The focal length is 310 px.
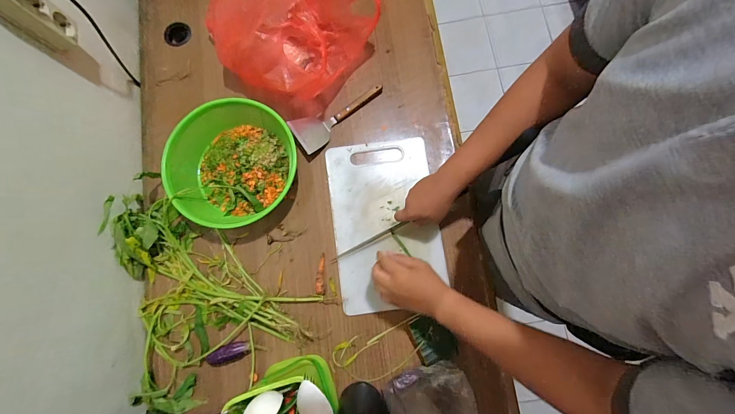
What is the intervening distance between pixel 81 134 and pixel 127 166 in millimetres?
105

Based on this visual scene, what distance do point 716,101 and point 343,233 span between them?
56.8 cm

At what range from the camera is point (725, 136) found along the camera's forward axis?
180 millimetres

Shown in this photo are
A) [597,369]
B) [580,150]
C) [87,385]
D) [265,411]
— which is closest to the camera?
[580,150]

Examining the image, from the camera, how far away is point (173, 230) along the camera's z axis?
661mm

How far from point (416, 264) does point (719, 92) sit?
0.418 meters

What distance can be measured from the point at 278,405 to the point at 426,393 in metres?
0.280

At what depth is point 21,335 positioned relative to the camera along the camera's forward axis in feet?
1.921

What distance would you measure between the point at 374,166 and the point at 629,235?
511 millimetres

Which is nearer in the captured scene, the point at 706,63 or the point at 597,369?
the point at 706,63

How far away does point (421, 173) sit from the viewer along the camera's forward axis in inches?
27.63

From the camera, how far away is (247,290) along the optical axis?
65.5cm

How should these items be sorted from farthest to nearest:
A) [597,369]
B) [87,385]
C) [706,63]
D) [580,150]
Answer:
[87,385] > [597,369] > [580,150] > [706,63]

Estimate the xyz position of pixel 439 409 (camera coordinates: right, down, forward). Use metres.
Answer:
(0.130, 0.365, 0.559)

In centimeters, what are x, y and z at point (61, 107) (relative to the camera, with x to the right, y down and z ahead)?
(-63.8, -20.6, 64.6)

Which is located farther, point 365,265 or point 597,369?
point 365,265

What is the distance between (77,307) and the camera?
65.7 cm

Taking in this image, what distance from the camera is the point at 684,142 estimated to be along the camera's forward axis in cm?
20.1

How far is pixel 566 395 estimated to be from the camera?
1.161 feet

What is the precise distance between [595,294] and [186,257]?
709 mm

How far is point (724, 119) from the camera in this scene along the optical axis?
0.603 feet

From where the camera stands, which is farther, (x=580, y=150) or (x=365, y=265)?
(x=365, y=265)

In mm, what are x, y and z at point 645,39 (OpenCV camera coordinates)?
(212, -128, 237)
